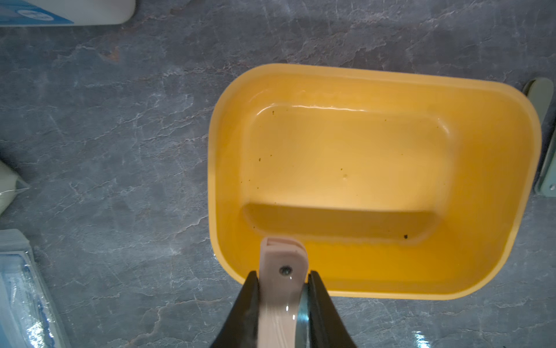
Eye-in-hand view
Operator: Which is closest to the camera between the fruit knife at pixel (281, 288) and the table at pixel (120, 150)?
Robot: the fruit knife
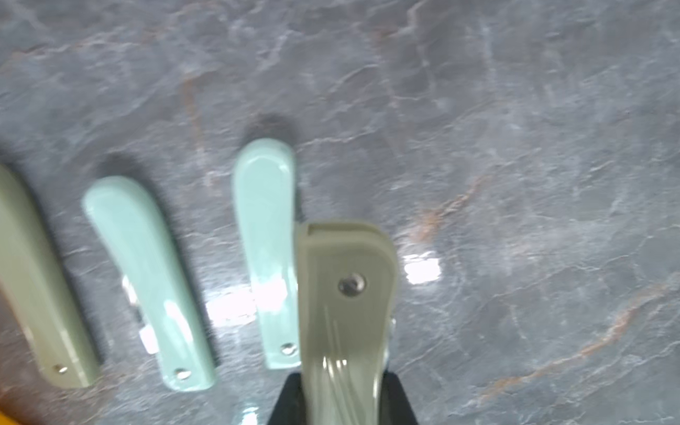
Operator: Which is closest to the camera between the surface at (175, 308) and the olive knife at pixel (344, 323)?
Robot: the olive knife at pixel (344, 323)
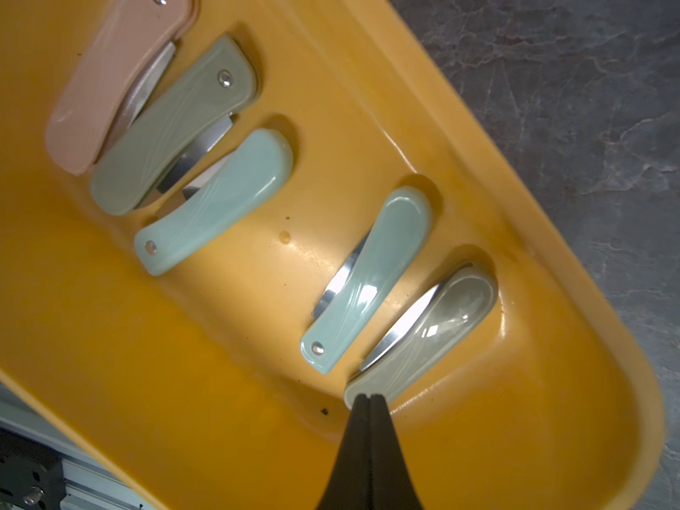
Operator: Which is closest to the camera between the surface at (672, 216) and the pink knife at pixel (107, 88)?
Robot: the surface at (672, 216)
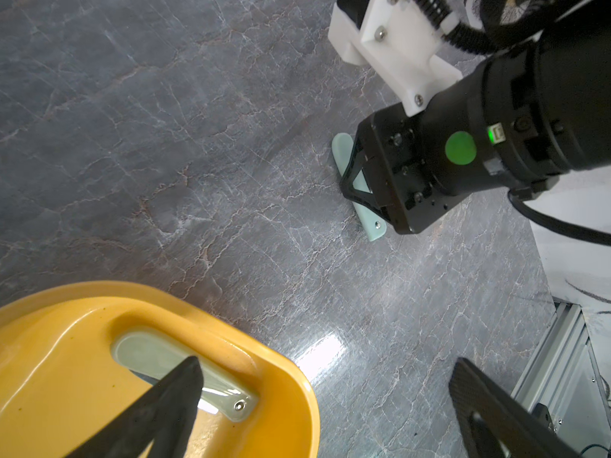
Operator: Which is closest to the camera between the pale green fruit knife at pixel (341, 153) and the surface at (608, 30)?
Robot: the surface at (608, 30)
